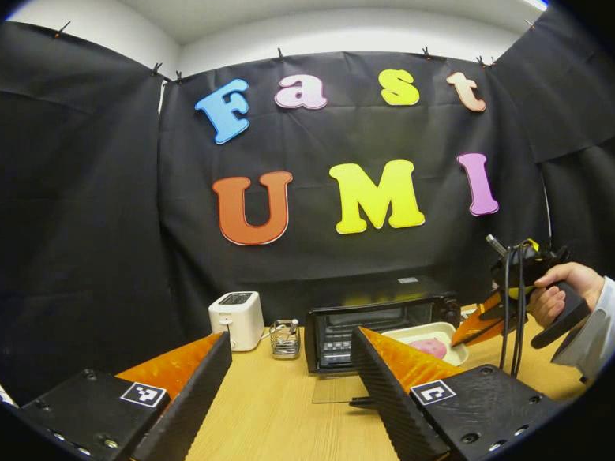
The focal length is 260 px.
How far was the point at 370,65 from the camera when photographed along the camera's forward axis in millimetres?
940

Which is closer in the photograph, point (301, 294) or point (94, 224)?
point (94, 224)

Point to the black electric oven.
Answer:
[377,319]

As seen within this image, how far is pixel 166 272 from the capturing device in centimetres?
88.1

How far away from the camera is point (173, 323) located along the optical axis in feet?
2.835

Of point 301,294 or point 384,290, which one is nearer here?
point 384,290

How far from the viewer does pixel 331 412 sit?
13.14 inches

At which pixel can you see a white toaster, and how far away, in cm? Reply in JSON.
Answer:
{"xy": [238, 319], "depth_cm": 59.5}

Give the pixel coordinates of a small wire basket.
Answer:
[284,337]

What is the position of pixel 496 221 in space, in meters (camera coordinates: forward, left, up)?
(0.832, -0.783, 0.038)

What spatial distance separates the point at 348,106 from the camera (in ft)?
3.098

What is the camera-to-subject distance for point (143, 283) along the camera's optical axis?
0.770 metres

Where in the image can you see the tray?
(426, 341)

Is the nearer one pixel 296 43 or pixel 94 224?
pixel 94 224

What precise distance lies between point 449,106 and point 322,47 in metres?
0.733

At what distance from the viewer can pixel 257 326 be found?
0.663 metres

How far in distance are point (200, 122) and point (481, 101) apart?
1332mm

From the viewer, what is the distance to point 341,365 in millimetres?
467

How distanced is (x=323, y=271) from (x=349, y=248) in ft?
0.433

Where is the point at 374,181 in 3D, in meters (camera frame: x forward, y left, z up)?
(0.929, -0.259, 0.210)

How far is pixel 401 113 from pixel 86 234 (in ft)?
4.300
